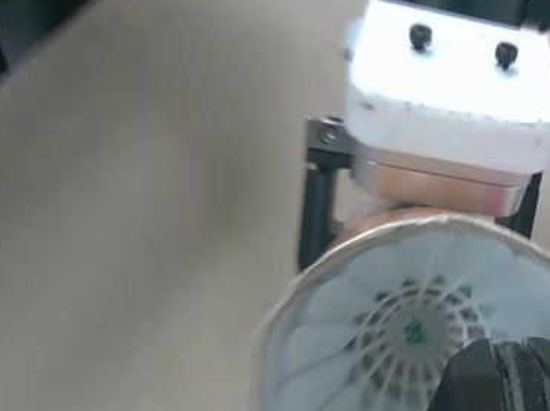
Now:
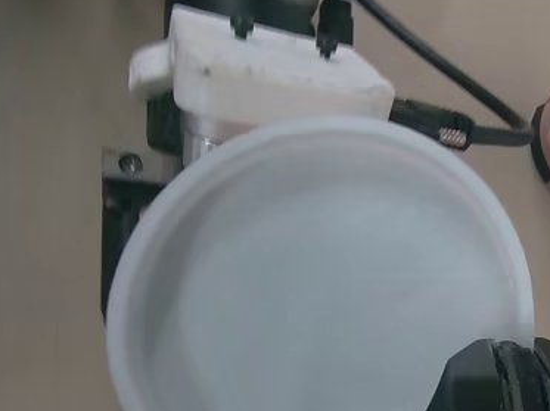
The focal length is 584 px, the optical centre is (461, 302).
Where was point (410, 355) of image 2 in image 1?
out of view
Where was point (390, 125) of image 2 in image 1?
moved
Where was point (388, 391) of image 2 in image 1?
out of view
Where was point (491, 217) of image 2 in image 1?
moved
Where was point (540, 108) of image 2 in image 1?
out of view
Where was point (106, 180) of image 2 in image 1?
moved
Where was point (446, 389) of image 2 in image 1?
on the gripper
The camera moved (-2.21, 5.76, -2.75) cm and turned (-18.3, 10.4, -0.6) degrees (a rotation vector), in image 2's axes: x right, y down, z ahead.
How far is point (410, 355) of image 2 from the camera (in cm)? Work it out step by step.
Match in image 1: out of view, so can't triangulate
Estimated depth: about 10.6 cm
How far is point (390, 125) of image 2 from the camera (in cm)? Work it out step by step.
Match in image 1: it moved, so can't triangulate
Estimated depth: about 9.6 cm
